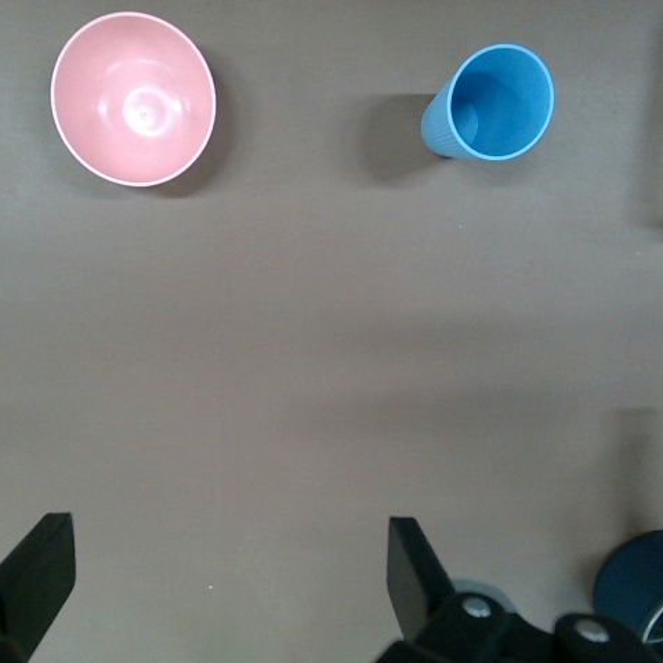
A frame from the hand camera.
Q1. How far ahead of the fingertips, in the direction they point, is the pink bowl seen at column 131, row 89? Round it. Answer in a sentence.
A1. The along-axis distance from the fingertips to the pink bowl seen at column 131, row 89 works out to 13 in.

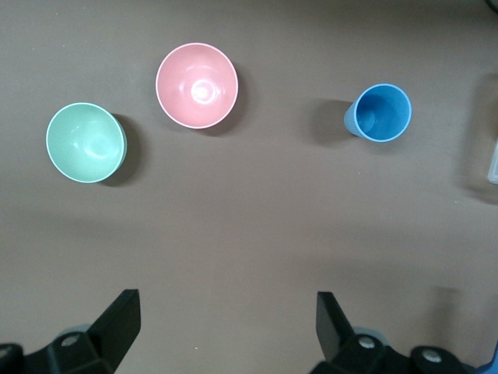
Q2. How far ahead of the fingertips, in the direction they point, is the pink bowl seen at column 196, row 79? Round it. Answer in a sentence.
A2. The along-axis distance from the fingertips to the pink bowl seen at column 196, row 79 works out to 15 in.

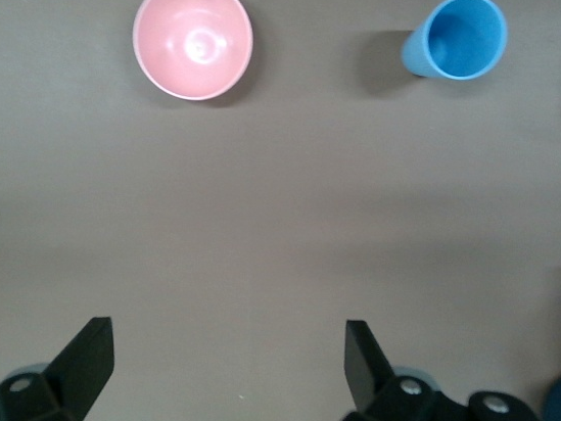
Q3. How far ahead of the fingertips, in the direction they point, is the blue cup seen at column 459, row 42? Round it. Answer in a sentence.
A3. The along-axis distance from the fingertips to the blue cup seen at column 459, row 42 works out to 12 in.

